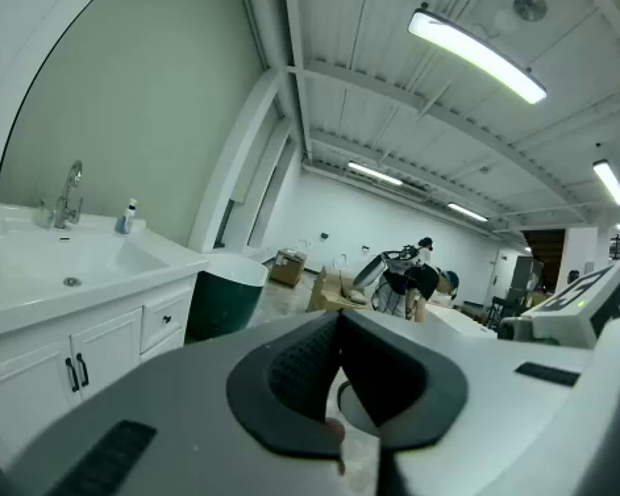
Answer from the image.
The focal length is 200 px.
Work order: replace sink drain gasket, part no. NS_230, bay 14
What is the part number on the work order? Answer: NS_230
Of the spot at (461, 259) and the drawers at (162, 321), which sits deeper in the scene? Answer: The spot at (461, 259)
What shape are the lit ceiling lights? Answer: Long, narrow strips
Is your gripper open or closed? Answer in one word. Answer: Closed
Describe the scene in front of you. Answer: The view shows a large indoor space with white walls, a corrugated white ceiling and long strip lights. On the left is a white vanity with a sink and a curved metal faucet, with a dark green tub beside it. Further back are cardboard boxes and what looks like people near some equipment.
